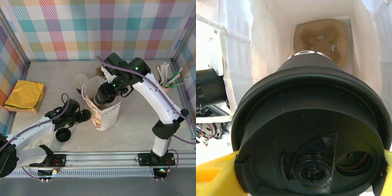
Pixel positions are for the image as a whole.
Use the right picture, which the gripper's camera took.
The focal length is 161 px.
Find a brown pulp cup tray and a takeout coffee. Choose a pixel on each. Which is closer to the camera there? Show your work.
Brown pulp cup tray: pixel (321, 38), depth: about 36.2 cm
Takeout coffee: pixel (309, 118), depth: about 6.7 cm
Compare the depths: 6.7 < 36.2
Closer to the camera: takeout coffee
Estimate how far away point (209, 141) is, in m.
0.488
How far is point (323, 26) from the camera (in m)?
0.333
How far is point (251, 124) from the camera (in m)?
0.075
